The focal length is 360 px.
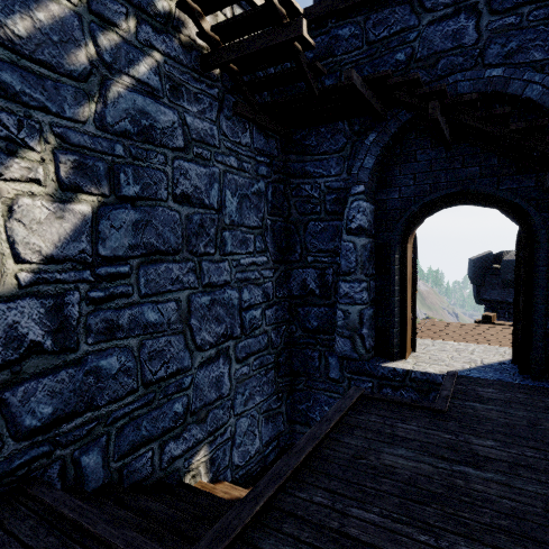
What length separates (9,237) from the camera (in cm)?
304

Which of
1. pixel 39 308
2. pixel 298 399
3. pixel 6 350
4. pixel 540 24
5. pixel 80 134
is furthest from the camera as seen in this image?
pixel 298 399

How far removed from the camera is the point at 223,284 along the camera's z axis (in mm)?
5346

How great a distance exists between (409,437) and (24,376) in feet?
12.1

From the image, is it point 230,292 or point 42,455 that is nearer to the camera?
point 42,455

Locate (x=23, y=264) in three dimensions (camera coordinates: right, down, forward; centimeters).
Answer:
(-212, -8, 312)

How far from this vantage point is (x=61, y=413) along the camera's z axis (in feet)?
11.1

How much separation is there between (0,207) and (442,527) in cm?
415

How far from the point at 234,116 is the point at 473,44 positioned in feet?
11.6

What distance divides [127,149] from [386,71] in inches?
128

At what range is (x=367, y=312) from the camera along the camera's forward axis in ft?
19.8

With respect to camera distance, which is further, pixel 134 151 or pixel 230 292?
pixel 230 292

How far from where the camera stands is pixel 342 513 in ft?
8.73

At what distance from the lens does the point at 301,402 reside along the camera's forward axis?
6.87 metres

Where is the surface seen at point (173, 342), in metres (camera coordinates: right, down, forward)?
(-1.26, 0.86, 4.54)

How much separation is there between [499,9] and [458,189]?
2.37m

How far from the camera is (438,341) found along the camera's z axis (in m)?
7.27

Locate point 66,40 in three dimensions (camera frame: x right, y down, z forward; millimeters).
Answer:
(-1902, -2142, 3413)

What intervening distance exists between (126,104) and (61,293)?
2101 millimetres

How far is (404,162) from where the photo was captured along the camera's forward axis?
598 centimetres

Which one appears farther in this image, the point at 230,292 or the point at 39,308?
the point at 230,292

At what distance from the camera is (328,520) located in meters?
2.59

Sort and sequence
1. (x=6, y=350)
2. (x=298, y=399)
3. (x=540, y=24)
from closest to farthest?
(x=6, y=350) → (x=540, y=24) → (x=298, y=399)
